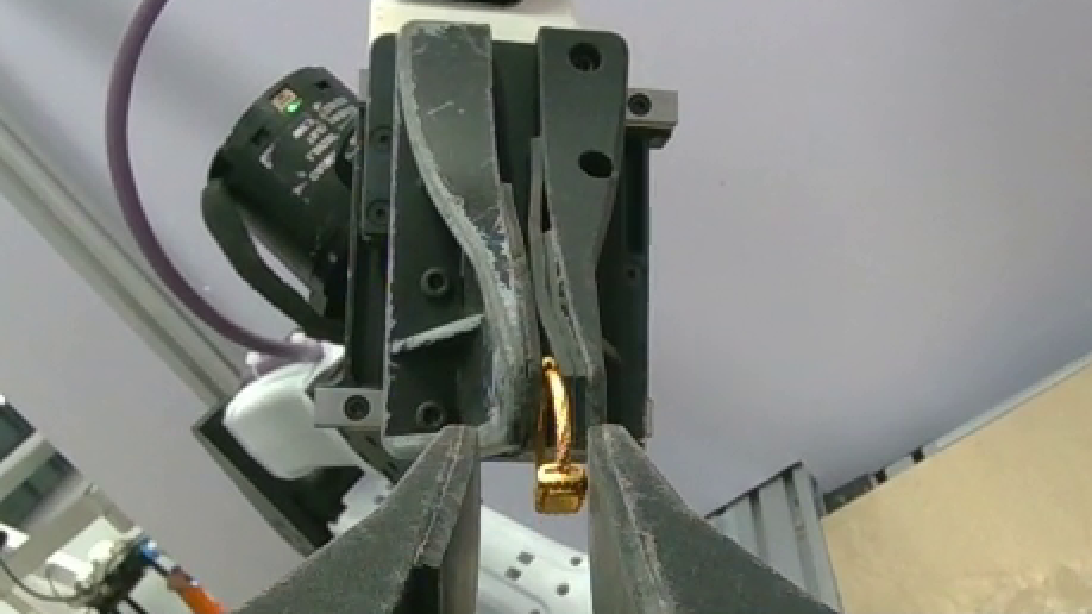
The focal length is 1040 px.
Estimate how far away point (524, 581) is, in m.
0.506
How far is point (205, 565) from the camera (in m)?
0.980
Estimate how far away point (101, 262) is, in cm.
72.8
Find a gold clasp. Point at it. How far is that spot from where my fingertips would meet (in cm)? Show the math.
Where the fingertips would meet: pixel (531, 444), depth ≈ 15.0 cm
Gold clasp: pixel (562, 474), depth ≈ 15.3 cm
Ahead = object depth − fingertip depth = 15.3 − 15.0 = 0.3 cm
Right of the fingertips ≈ 0.5 cm
Down from the fingertips ≈ 0.5 cm
Straight-line distance = √(ahead² + right² + down²) = √(0.3² + 0.5² + 0.5²) = 0.8 cm
